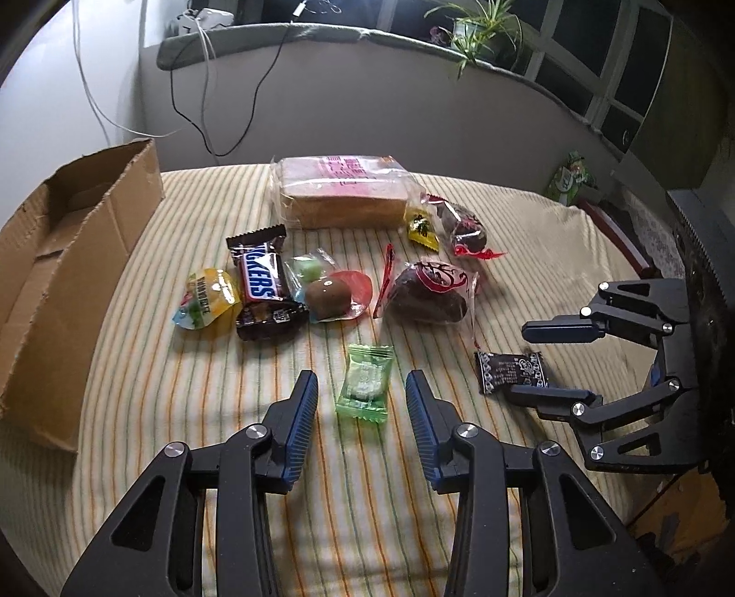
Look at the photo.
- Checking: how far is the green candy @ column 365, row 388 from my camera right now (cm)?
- 14 cm
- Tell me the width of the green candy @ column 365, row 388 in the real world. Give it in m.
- 0.02 m
